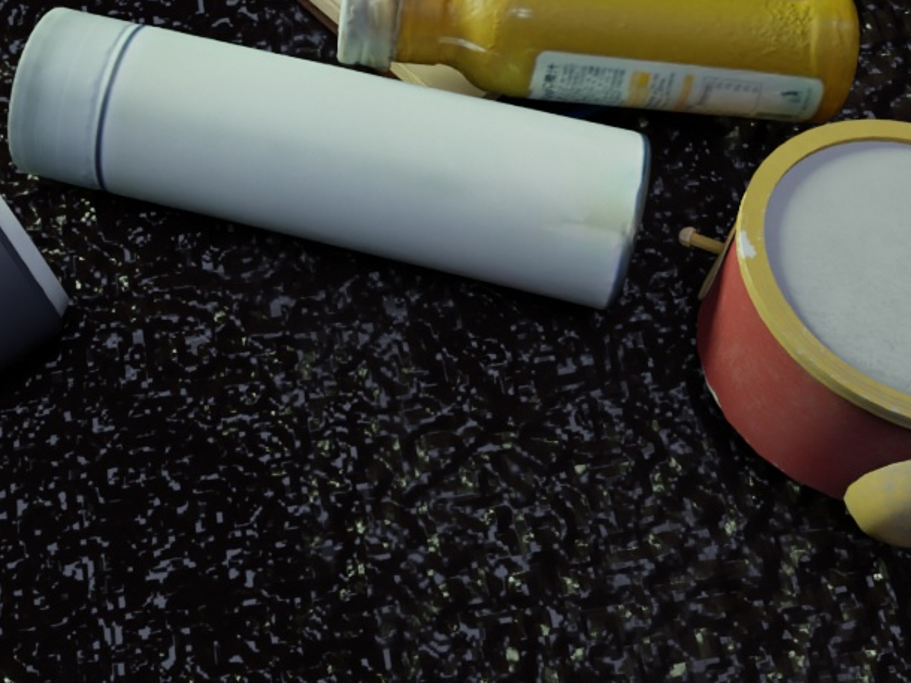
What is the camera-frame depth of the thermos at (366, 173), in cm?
50.9
